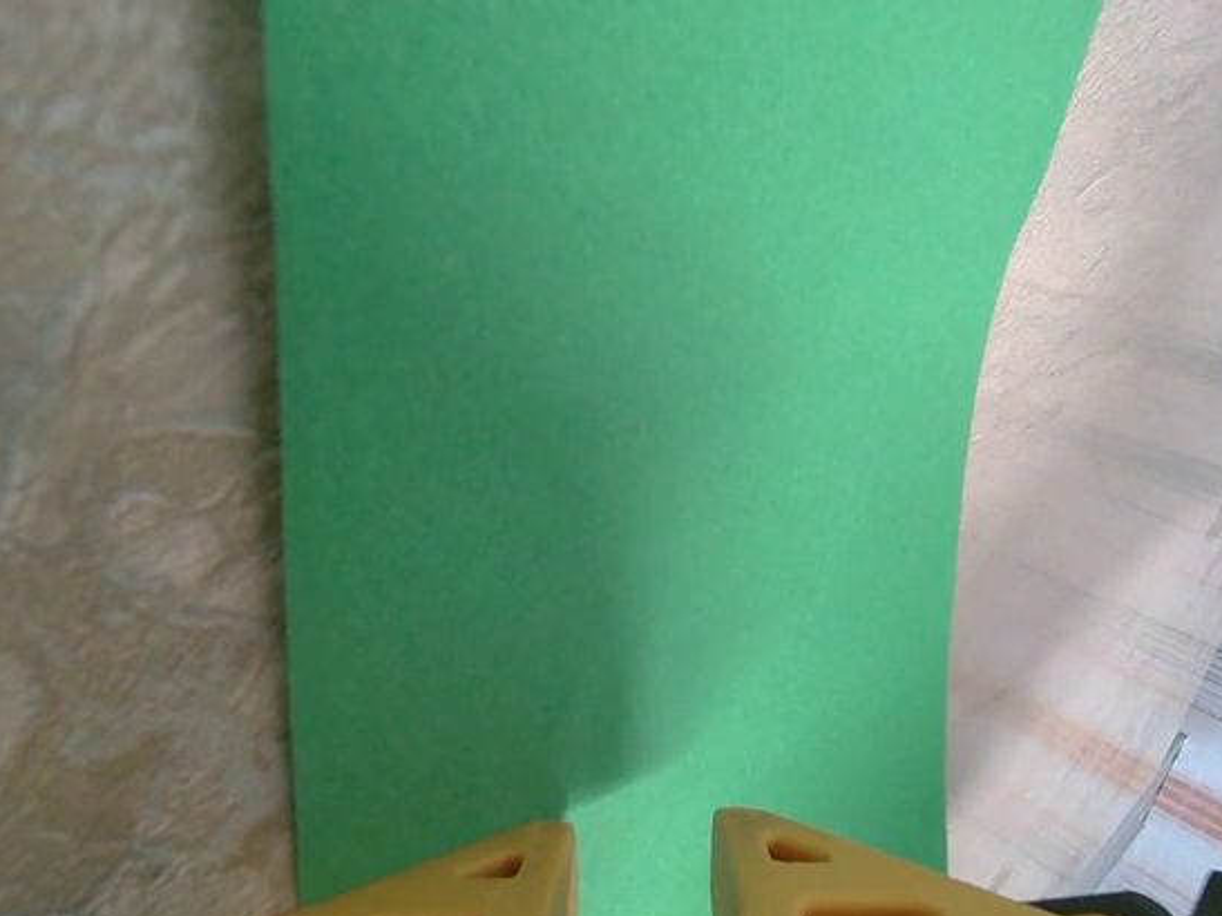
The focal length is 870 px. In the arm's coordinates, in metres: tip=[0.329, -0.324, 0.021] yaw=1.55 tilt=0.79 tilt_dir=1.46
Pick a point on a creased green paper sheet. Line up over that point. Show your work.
Creased green paper sheet: at (640, 273)
Spot straight below the gripper: (601, 821)
Offset right in the picture ≈ 0.006 m
Offset up in the picture ≈ 0.059 m
Picture right, in the arm's axes = (cos(yaw), sin(yaw)) = (cos(1.55), sin(1.55)) = (0.021, 1.000)
Picture up, in the arm's axes = (-sin(yaw), cos(yaw)) = (-1.000, 0.021)
Move = offset right · picture right + offset up · picture up = 0.006 · (0.021, 1.000) + 0.059 · (-1.000, 0.021) = (-0.059, 0.007) m
Goal = tip + move = (0.329, -0.324) + (-0.059, 0.007) = (0.270, -0.317) m
Length of the move = √((-0.059)² + 0.007²) = 0.059 m
Already lined up (within 0.02 m)? 0.059 ≥ 0.02, so no
